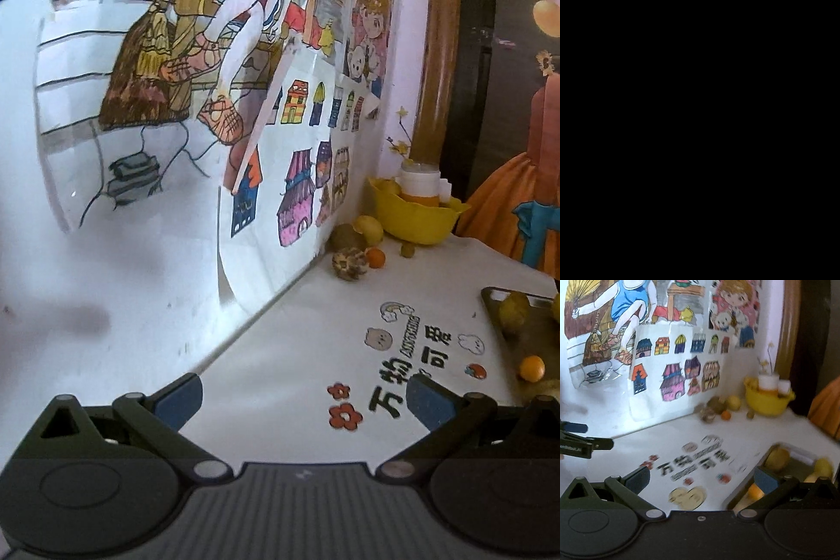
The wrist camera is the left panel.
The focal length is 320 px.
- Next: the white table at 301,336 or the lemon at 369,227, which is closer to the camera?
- The white table.
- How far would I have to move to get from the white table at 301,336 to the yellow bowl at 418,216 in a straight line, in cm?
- Approx. 35.3 centimetres.
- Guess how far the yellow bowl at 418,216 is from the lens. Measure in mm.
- Approx. 556 millimetres.
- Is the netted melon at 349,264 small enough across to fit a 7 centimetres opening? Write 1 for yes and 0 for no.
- 1
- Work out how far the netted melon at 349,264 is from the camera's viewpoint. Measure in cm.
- Approx. 45.8 centimetres.
